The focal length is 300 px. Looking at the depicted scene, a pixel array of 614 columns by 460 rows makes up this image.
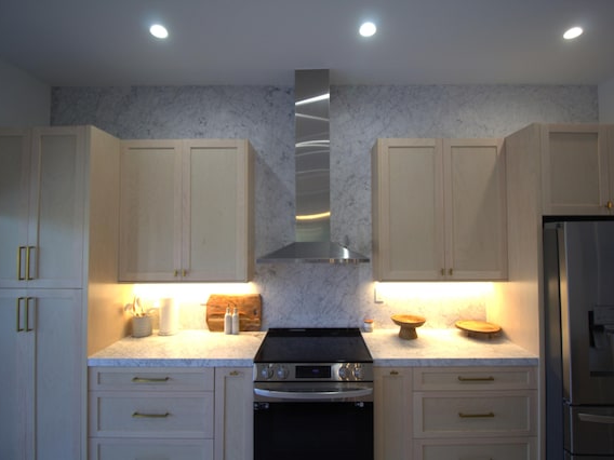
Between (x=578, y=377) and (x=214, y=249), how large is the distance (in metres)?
2.33

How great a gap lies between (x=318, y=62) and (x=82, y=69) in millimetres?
1743

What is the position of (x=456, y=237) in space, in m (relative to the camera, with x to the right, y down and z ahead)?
(1.06, 0.05, 2.07)

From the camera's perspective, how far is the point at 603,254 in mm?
1609

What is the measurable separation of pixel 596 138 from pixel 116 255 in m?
3.21

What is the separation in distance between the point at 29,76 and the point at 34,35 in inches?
24.8

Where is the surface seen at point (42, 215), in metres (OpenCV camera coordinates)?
(-1.61, -0.09, 1.92)

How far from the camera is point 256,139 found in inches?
97.2

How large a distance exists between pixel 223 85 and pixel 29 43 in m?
1.19

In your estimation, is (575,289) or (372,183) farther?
(372,183)

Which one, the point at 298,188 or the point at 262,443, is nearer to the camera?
the point at 262,443

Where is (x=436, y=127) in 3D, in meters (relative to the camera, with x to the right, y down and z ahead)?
(1.06, -0.83, 2.40)

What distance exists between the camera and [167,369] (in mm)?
1846

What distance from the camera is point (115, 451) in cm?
184

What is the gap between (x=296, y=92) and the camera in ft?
7.31

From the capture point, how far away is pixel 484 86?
2399mm

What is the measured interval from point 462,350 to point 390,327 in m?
0.59

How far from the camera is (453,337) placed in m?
2.17

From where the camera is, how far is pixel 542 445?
66.9 inches

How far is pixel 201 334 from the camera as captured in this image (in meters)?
2.34

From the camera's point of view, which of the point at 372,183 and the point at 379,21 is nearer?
the point at 379,21
